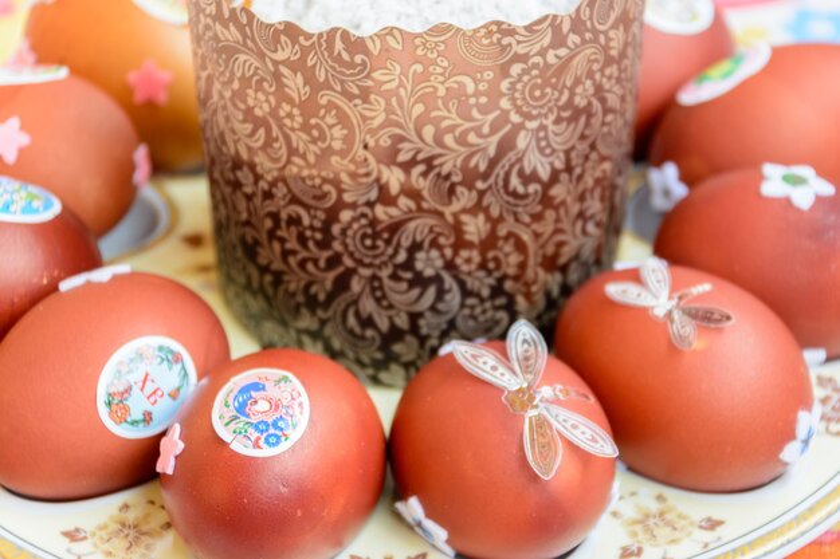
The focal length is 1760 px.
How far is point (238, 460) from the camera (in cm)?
32.2
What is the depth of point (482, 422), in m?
0.33
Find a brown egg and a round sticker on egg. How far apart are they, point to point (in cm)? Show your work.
Brown egg: pixel (693, 380), depth ≈ 34.2 cm
Round sticker on egg: pixel (144, 386), depth ≈ 34.5 cm
Offset in the image plane ≈ 10.7 cm
Depth offset = 34.5 - 34.2 = 0.3 cm
Total distance = √(offset in the image plane² + depth offset²) = √(10.7² + 0.3²) = 10.7 cm
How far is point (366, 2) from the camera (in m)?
0.35
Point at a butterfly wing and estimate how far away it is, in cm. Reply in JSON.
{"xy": [581, 430], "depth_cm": 32.8}
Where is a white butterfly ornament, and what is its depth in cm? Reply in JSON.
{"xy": [536, 398], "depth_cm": 33.1}
